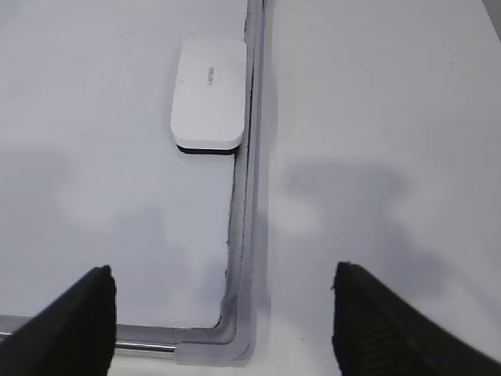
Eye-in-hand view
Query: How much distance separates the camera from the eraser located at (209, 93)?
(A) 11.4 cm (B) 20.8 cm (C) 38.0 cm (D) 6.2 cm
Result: C
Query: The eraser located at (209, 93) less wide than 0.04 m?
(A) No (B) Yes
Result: A
